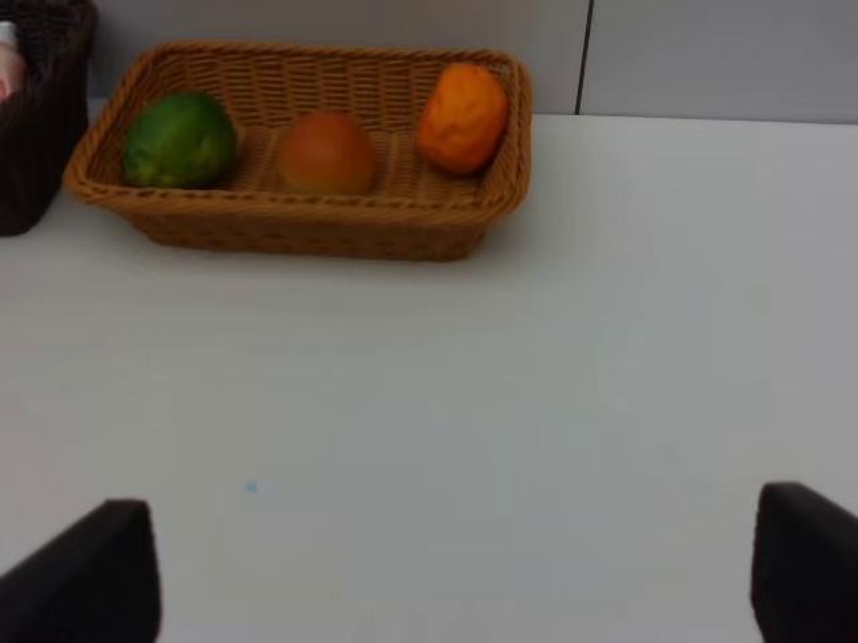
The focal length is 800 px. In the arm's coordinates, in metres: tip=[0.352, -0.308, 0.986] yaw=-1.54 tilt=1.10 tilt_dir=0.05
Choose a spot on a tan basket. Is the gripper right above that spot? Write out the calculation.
Tan basket: pixel (310, 228)
Where the gripper would land: below the image
Gap right in the image ≈ -0.090 m
Gap up in the image ≈ 0.337 m
Image right, in the arm's axes = (cos(yaw), sin(yaw)) = (cos(-1.54), sin(-1.54)) = (0.031, -1.000)
Image up, in the arm's axes = (-sin(yaw), cos(yaw)) = (1.000, 0.031)
Move = gap right × image right + gap up × image up = -0.090 × (0.031, -1.000) + 0.337 × (1.000, 0.031) = (0.334, 0.100) m
Goal = tip + move = (0.352, -0.308) + (0.334, 0.100) = (0.686, -0.208) m
Length of the move = √(0.334² + 0.100²) = 0.349 m
Lined up (within 0.02 m)? 0.349 ≥ 0.02, so no
